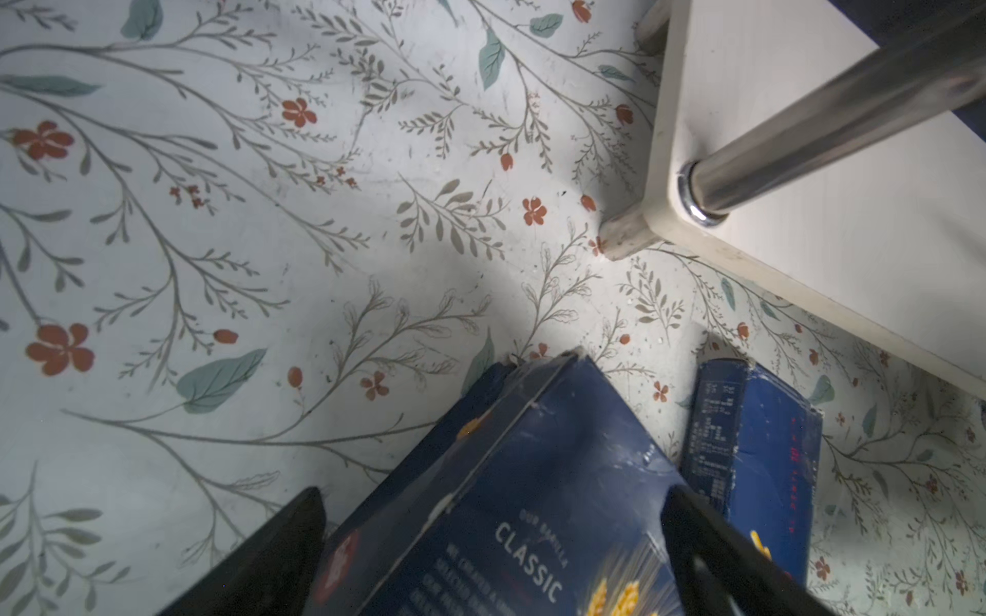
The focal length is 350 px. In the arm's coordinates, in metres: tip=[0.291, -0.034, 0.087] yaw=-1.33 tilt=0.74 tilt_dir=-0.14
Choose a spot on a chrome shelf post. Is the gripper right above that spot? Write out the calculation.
Chrome shelf post: at (827, 117)
Where the gripper would land: (483, 500)
Gap right in the image ≈ 0.097 m
Gap up in the image ≈ 0.107 m
Image right, in the arm's axes = (cos(yaw), sin(yaw)) = (cos(-1.33), sin(-1.33)) = (0.238, -0.971)
Image up, in the arm's axes = (-sin(yaw), cos(yaw)) = (0.971, 0.238)
Move = gap right × image right + gap up × image up = 0.097 × (0.238, -0.971) + 0.107 × (0.971, 0.238) = (0.127, -0.069) m
Goal = tip + move = (0.291, -0.034) + (0.127, -0.069) = (0.418, -0.103) m
Length of the move = √(0.127² + (-0.069)²) = 0.145 m
Lined up (within 0.02 m)? 0.145 ≥ 0.02, so no
